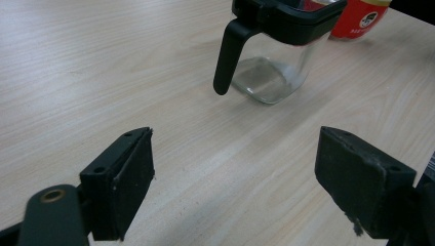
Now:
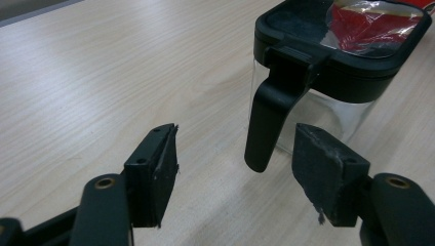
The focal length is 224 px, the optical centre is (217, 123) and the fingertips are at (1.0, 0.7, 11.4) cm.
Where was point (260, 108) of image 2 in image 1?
[227, 37]
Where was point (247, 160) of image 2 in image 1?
[215, 85]
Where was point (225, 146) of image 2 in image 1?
[199, 83]
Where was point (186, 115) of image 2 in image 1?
[172, 59]
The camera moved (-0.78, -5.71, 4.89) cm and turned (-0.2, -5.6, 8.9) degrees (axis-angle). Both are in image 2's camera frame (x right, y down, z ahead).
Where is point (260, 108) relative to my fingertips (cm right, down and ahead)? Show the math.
Match in image 1: (227, 37)
Lens distortion: small
Corrected for the turn = (227, 37) rotated by (0.2, 5.6, -8.9) degrees = (235, 33)
Shift in y = 33 − 108 = -75 px
Pixels from centre = 33 − 123 = -90 px
Depth = (focal length × move down − pixels from centre × move ahead) / shift = (224 × (-5.71) − (-90) × 4.89) / (-75) = (-1279.04 − (-440.1)) / (-75) = -838.94 / (-75) = 11.2 cm
Right of the camera = (x − centre x) × depth / focal length = (260 − 217) × 11.2 / 224 = 2.1 cm
Down from the camera = (y − centre y) × depth / focal length = (108 − 123) × 11.2 / 224 = -0.8 cm
From the fingertips = (right, down, depth) − fingertips = (2.1, -0.8, 11.2) − (1.0, 0.7, 11.4) = (1.1, -1.5, -0.2) cm
Between the fingers? maybe
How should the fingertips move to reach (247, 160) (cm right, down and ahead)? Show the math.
Match in image 1: (215, 85)
Lens distortion: small
Corrected for the turn = (215, 85) rotated by (0.2, 5.6, -8.9) degrees = (231, 83)
Shift in y = 83 − 160 = -77 px
Pixels from centre = 83 − 123 = -40 px
Depth = (focal length × move down − pixels from centre × move ahead) / shift = (224 × (-5.71) − (-40) × 4.89) / (-77) = (-1279.04 − (-195.6)) / (-77) = -1083.44 / (-77) = 14.1 cm
Right of the camera = (x − centre x) × depth / focal length = (247 − 217) × 14.1 / 224 = 1.9 cm
Down from the camera = (y − centre y) × depth / focal length = (160 − 123) × 14.1 / 224 = 2.3 cm
From the fingertips = (right, down, depth) − fingertips = (1.9, 2.3, 14.1) − (1.0, 0.7, 11.4) = (0.9, 1.6, 2.7) cm
Between the fingers? no
